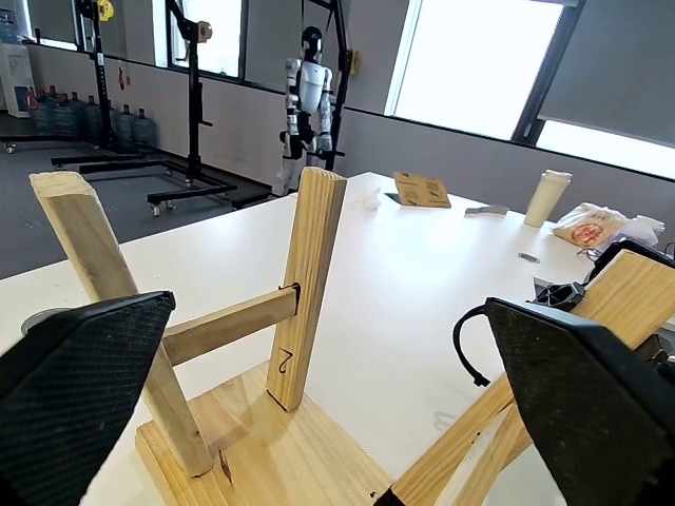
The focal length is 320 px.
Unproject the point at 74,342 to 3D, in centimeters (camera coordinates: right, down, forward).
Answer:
(-5.2, 1.3, 6.3)

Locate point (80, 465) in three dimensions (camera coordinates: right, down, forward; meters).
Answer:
(-0.052, 0.038, 0.064)

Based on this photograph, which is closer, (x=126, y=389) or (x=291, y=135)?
(x=126, y=389)

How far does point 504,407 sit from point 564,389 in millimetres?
125

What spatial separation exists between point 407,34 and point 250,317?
104.47 inches

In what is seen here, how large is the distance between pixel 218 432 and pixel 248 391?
46mm

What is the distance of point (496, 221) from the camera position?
1.06m

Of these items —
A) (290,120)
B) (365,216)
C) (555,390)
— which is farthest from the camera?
(290,120)

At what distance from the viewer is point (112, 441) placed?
0.244 ft

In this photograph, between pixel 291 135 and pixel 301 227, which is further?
pixel 291 135

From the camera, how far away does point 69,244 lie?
0.12 metres

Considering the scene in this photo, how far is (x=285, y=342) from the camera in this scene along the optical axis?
0.26 metres

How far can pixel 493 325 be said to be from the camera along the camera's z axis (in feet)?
0.31

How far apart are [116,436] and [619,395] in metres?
0.10

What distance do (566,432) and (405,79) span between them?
2764 mm

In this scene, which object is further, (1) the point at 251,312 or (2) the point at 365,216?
(2) the point at 365,216

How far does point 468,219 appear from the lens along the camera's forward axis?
102.3cm

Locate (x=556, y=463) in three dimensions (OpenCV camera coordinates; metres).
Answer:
(0.047, 0.040, 0.068)

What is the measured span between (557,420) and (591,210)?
1.21m

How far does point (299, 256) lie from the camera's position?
0.22 meters

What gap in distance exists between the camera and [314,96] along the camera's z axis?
193.7cm

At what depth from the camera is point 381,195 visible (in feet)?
3.52

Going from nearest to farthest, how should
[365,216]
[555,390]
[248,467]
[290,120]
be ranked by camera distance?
1. [555,390]
2. [248,467]
3. [365,216]
4. [290,120]
